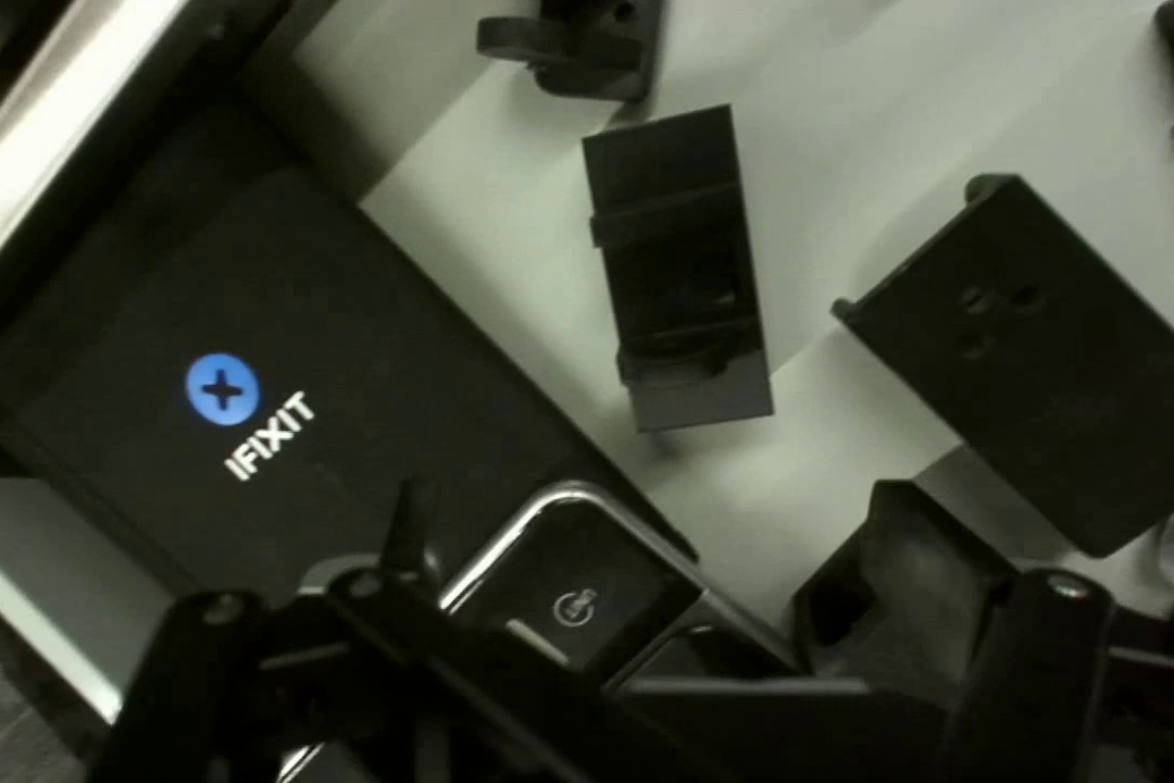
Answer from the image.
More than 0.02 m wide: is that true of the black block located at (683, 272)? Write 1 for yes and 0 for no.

1

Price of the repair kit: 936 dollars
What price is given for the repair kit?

The repair kit is priced at 936 dollars.

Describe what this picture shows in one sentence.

A close-up view looks down past dark gripper parts at a black iFixit case, a dark device with a shiny silver rim, and several black parts lying on a pale surface.

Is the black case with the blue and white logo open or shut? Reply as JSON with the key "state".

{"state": "shut"}

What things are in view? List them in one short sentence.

There is a black case with a logo, a dark object with a silver rim, several black parts, and dark gripper parts.

